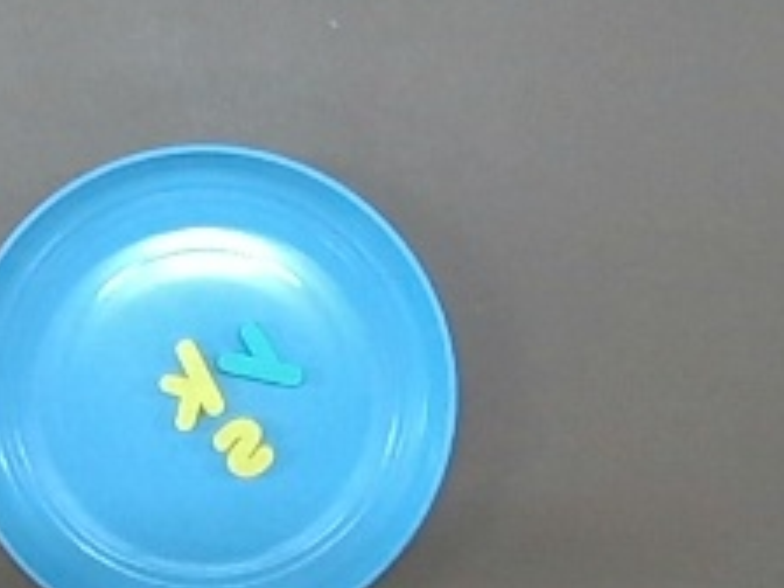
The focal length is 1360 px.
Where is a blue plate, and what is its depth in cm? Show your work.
Pixel: (103, 526)
Edge pixels: (27, 217), (381, 571)
Size in the image = √((381 - 27)² + (571 - 217)²) = 501 px
Physical size ≈ 19.8 cm
Distance = focal length × physical size / size in the image = 1360 × 19.8 / 501 = 53.7 cm
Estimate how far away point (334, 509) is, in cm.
55.2
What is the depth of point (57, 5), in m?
0.546
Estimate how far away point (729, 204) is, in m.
0.558
